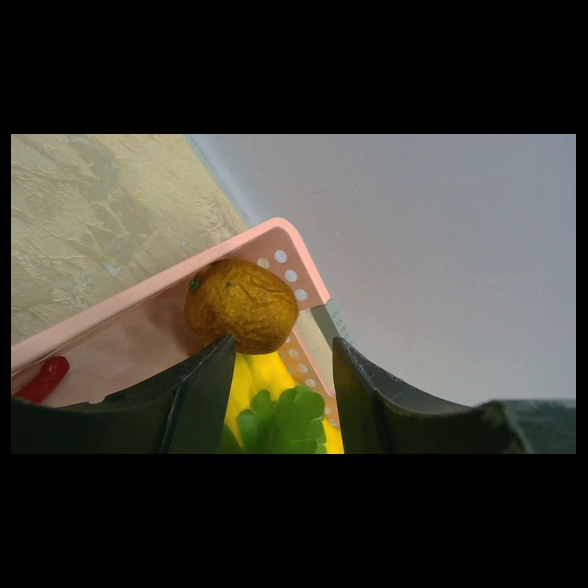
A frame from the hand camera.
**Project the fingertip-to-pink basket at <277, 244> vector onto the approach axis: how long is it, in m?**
about 0.067m

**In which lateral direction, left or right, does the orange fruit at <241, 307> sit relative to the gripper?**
left

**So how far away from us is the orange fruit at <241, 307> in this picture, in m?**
about 0.150m

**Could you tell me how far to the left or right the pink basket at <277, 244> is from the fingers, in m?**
left 0.005m

